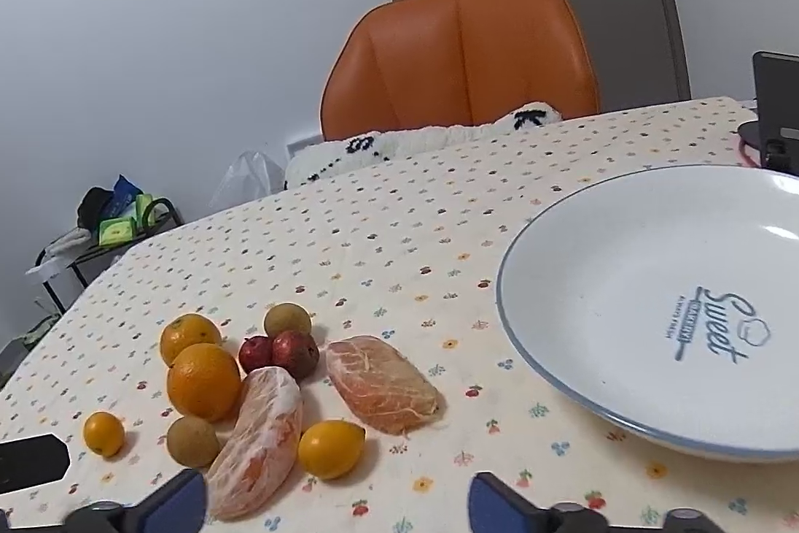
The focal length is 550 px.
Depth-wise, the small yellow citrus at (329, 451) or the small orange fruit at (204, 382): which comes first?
the small yellow citrus

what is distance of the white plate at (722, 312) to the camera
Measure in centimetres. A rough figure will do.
roughly 20 centimetres

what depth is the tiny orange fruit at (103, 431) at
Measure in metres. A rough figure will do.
roughly 0.28 metres

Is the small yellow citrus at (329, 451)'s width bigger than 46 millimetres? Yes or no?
no

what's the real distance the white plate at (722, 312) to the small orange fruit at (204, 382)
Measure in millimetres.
roughly 250 millimetres

